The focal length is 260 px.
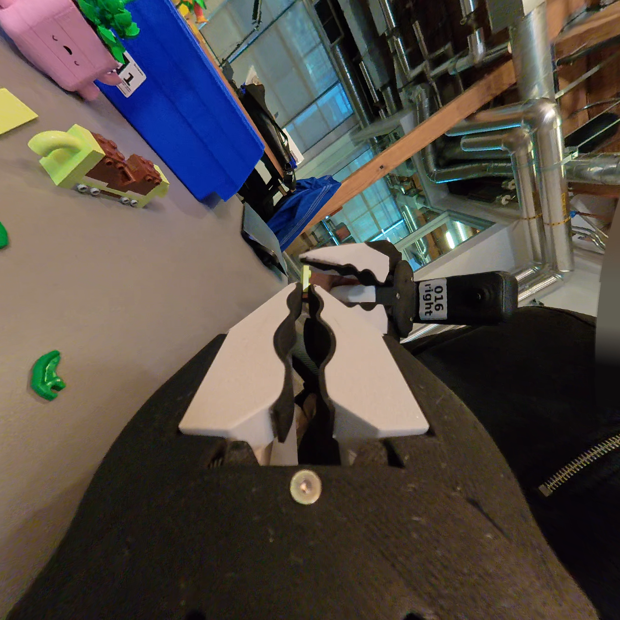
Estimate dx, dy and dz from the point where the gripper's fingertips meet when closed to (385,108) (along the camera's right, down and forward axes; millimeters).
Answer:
(1336, -3579, 4475)

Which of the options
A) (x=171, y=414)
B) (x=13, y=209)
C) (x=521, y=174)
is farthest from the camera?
(x=521, y=174)

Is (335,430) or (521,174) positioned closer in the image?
(335,430)

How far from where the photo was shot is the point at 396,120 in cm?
374.9

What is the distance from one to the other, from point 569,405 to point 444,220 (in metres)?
4.204

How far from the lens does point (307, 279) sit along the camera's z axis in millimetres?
142

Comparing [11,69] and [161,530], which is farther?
[11,69]

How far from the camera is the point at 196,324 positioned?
19.1 cm

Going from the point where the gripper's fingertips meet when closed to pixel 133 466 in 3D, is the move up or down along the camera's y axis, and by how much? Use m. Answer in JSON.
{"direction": "down", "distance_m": 0.049}

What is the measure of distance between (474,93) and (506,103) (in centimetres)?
55.0

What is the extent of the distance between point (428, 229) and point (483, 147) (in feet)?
4.587

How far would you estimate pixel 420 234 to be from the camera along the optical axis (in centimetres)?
384.6

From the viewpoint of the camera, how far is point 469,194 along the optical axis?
3579 mm

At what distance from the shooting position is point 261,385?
0.247ft

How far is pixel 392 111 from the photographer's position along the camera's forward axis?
4.417m

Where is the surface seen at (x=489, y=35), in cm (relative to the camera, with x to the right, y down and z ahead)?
(165.8, -253.7, 240.0)

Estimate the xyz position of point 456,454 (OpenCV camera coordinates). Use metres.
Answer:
(0.033, 0.033, 0.059)

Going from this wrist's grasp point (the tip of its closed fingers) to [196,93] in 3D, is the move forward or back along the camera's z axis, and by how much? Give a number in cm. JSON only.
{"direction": "forward", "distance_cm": 11.2}

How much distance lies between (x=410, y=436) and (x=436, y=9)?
4.685 meters

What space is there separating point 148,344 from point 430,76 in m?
4.267

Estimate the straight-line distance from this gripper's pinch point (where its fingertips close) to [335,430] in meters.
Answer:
0.092

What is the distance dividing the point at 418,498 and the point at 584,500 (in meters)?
0.204

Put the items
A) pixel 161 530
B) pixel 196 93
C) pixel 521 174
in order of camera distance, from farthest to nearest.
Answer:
pixel 521 174 → pixel 196 93 → pixel 161 530

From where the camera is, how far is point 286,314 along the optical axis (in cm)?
10.5

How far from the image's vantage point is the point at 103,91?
0.860 feet

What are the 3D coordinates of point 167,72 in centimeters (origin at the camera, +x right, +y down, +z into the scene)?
(-14.0, -23.3, 25.5)
